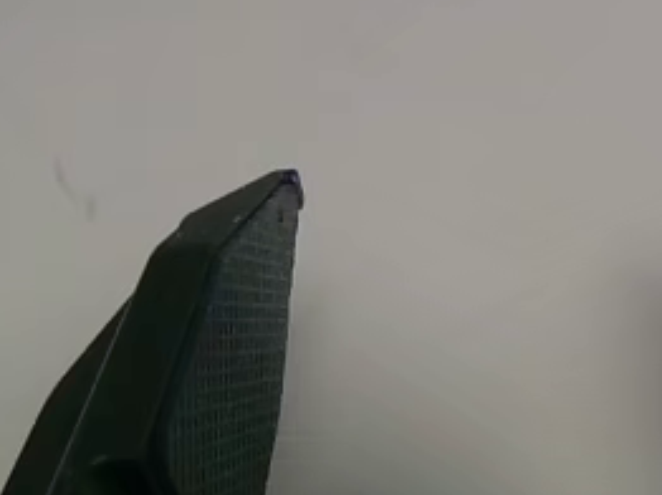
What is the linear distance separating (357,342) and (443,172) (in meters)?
0.042

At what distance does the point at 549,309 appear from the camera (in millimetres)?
181

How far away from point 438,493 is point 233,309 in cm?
7.3

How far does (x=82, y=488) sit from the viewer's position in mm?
85

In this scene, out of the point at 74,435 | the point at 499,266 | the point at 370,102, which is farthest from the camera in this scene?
the point at 370,102

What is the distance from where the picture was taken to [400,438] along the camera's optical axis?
173mm

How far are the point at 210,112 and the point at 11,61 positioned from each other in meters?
0.059

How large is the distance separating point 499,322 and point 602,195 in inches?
1.40

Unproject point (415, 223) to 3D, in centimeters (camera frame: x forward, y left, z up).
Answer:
(19.9, -1.7, 0.5)

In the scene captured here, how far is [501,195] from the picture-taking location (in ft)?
0.653

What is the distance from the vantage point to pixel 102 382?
9.3cm

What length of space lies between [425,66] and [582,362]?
8.5 centimetres

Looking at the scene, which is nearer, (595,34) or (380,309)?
(380,309)

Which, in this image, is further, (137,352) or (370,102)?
(370,102)

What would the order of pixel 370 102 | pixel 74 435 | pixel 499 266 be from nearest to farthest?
pixel 74 435 < pixel 499 266 < pixel 370 102

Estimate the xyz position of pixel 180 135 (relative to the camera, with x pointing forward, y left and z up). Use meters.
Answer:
(0.230, 0.033, 0.026)

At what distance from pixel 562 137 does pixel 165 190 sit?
0.085 metres

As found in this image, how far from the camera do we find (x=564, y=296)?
0.182 m

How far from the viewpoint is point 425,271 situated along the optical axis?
192 millimetres

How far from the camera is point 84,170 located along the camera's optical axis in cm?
22.8

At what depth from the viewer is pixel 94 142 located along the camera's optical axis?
23.4cm

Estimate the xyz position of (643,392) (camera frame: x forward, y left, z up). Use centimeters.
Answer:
(16.8, -5.4, -2.5)

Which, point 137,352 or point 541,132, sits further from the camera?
point 541,132
